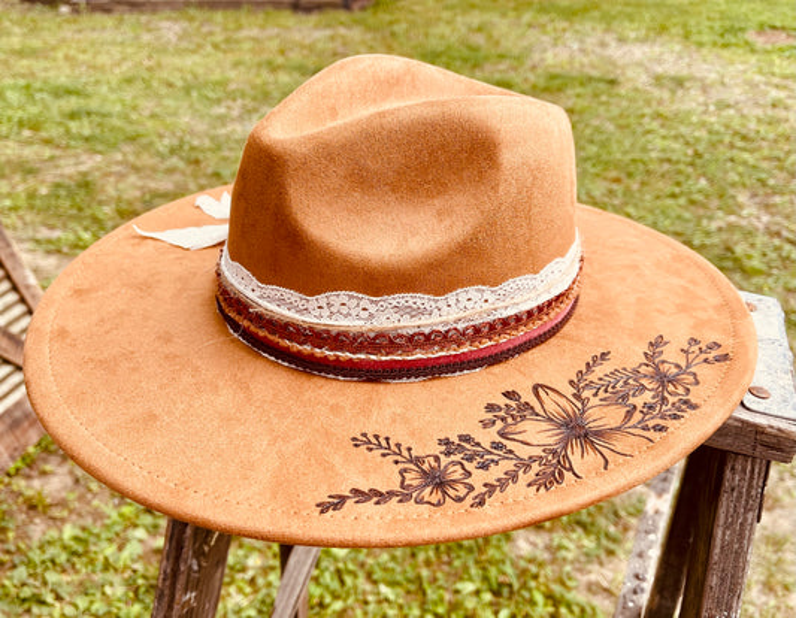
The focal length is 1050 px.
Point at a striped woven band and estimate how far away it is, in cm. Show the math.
Pixel: (399, 324)
Edge pixels: (229, 327), (569, 315)
Apparent size = √((569 - 229)² + (327 - 315)²) = 340 px
Physical size ≈ 17.5 cm
Distance = focal length · physical size / apparent size = 1050 · 17.5 / 340 = 54.0 cm
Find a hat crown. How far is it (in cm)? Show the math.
Pixel: (403, 184)
Edge pixels: (233, 193), (574, 172)
Apparent size = √((574 - 233)² + (193 - 172)²) = 342 px
Physical size ≈ 17.2 cm
Distance = focal length · physical size / apparent size = 1050 · 17.2 / 342 = 52.8 cm
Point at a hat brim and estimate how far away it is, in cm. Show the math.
Pixel: (378, 439)
Edge pixels: (32, 397), (742, 391)
Apparent size = √((742 - 32)² + (397 - 391)²) = 710 px
Physical size ≈ 36.0 cm
Distance = focal length · physical size / apparent size = 1050 · 36.0 / 710 = 53.2 cm
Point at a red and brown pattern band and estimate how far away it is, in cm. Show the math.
Pixel: (393, 341)
Edge pixels: (235, 335), (566, 320)
Apparent size = √((566 - 235)² + (335 - 320)²) = 331 px
Physical size ≈ 17.1 cm
Distance = focal length · physical size / apparent size = 1050 · 17.1 / 331 = 54.2 cm
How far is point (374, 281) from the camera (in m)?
0.525
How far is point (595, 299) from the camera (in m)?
0.618
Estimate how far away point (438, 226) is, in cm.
53.3
